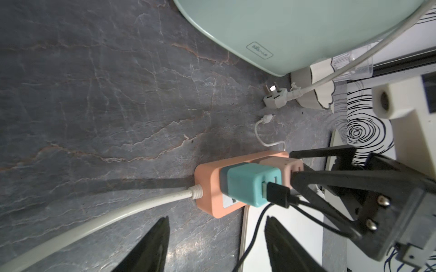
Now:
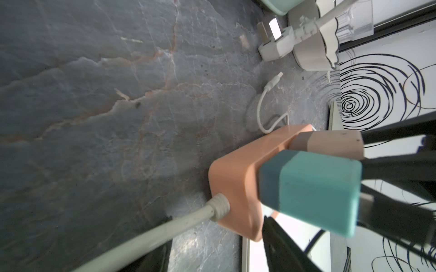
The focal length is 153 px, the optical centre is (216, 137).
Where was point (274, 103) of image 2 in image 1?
[274, 135]
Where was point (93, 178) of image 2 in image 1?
[172, 177]
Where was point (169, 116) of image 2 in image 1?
[205, 146]
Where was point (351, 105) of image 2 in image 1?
[357, 132]
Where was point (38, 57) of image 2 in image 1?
[159, 123]
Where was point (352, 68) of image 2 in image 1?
[360, 98]
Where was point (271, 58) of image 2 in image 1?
[271, 107]
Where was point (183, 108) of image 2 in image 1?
[213, 142]
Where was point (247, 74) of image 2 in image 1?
[254, 117]
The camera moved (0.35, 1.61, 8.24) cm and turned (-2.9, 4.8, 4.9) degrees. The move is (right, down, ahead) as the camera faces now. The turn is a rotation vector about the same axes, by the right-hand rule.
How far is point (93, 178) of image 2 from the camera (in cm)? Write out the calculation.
Same point in image 1: (172, 177)
Lens distortion: small
Without the rotation = (172, 177) rotated by (2.9, -4.8, -4.9) degrees = (162, 174)
Disparity in x = 162 - 93 = 69 px
Pixels from centre = 162 - 216 = -54 px
Depth = (focal length × move right - pixels from centre × move ahead) / disparity = (153 × 0.35 - (-54) × 8.24) / 69 = (53.55 - (-444.96)) / 69 = 498.51 / 69 = 7.2 cm
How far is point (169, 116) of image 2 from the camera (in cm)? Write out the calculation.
Same point in image 1: (205, 146)
Lens distortion: small
Without the rotation = (205, 146) rotated by (2.9, -4.8, -4.9) degrees = (193, 140)
Disparity in x = 193 - 169 = 24 px
Pixels from centre = 193 - 216 = -23 px
Depth = (focal length × move right - pixels from centre × move ahead) / disparity = (153 × 0.35 - (-23) × 8.24) / 24 = (53.55 - (-189.52)) / 24 = 243.07 / 24 = 10.1 cm
